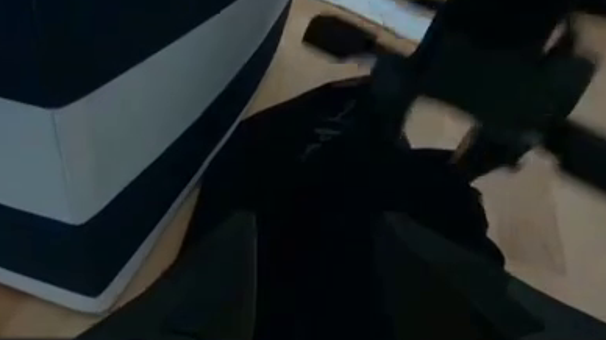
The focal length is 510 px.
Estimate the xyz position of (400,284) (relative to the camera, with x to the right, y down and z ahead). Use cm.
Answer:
(1.7, 2.1, 9.3)

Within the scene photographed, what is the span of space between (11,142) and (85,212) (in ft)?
0.146

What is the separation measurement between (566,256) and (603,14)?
18.37 inches

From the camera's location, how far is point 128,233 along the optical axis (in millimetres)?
255

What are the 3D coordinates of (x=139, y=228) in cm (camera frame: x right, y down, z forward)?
(-8.8, 3.1, 26.8)

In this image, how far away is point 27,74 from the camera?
14.2 cm

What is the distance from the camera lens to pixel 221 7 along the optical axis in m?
0.237

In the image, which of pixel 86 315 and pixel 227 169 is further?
pixel 227 169

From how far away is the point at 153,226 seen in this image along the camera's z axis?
0.292m

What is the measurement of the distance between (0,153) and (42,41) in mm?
60

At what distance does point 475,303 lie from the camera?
0.069 m

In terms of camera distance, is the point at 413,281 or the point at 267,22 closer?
the point at 413,281

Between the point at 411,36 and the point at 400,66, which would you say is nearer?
the point at 400,66

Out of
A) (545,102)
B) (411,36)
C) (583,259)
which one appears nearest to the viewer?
(545,102)

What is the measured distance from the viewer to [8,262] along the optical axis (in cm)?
24.4

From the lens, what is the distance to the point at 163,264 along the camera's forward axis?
30.2cm

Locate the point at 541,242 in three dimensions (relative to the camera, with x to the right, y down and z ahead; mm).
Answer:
(164, 50, 359)

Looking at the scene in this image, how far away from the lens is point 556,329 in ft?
0.204

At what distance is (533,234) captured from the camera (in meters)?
0.363

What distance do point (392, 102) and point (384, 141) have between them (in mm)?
104

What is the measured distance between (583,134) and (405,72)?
3.72 inches

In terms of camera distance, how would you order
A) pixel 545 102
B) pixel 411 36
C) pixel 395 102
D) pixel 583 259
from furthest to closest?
1. pixel 411 36
2. pixel 583 259
3. pixel 395 102
4. pixel 545 102

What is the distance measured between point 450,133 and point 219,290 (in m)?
0.395
